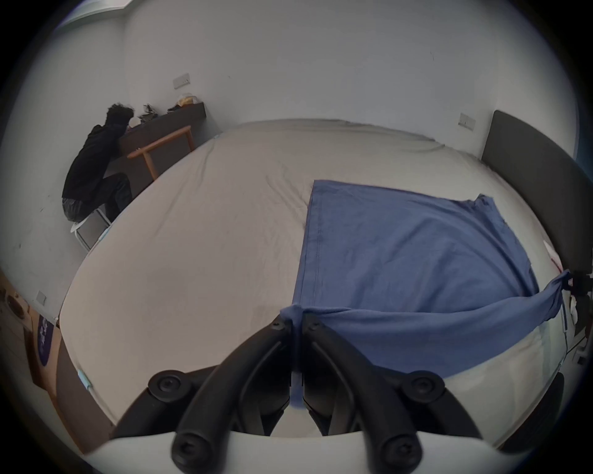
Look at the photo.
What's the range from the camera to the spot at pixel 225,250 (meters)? Roughly 0.283 meters.
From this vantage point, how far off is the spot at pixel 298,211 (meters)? The camera is 0.344 meters from the spot at pixel 298,211.
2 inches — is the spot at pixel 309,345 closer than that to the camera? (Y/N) N
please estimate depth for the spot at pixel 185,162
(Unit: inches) Looks like 24.0 inches.
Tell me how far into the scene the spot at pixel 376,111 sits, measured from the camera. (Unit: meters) Its depth is about 0.892 meters.
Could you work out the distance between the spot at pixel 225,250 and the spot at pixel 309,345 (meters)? They're about 0.243 meters apart.
